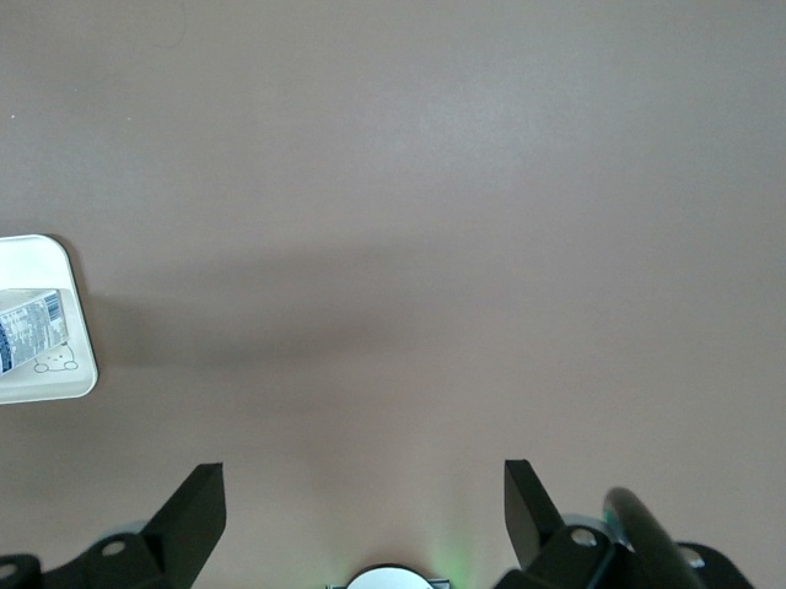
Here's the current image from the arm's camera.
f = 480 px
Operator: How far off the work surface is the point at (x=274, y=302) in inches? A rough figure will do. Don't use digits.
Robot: Zero inches.
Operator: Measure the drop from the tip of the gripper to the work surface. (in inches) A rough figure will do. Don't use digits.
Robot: Seventeen inches.
